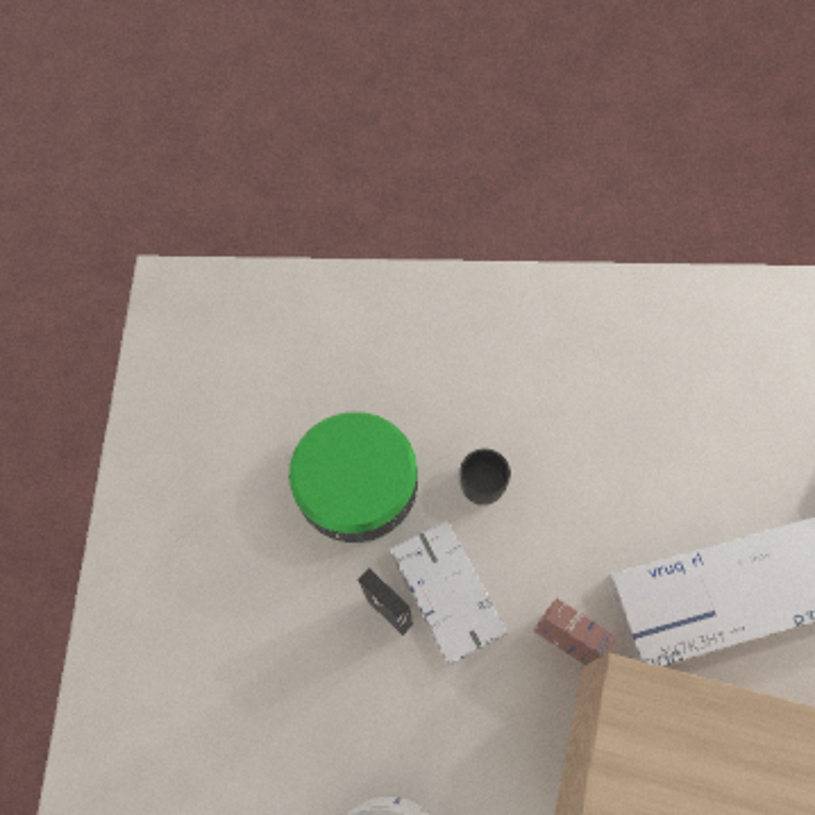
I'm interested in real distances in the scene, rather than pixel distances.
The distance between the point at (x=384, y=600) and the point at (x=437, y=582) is 7.6 cm.
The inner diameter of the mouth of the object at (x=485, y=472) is 3.1 cm.
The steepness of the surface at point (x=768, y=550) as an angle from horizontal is 0°.
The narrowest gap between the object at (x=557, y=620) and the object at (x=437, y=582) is 1.7 cm.
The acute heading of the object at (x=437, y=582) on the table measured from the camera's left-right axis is 64°.
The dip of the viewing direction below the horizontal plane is 66°.
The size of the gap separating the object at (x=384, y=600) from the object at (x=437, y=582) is 0.8 cm.
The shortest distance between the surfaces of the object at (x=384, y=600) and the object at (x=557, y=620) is 7.9 cm.
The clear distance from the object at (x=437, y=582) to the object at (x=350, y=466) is 1.1 cm.
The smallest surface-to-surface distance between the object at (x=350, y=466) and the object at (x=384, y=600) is 3.4 cm.
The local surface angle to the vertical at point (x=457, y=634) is 90°.
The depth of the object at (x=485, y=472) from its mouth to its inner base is 2.1 cm.
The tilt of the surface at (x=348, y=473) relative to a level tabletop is 0°.
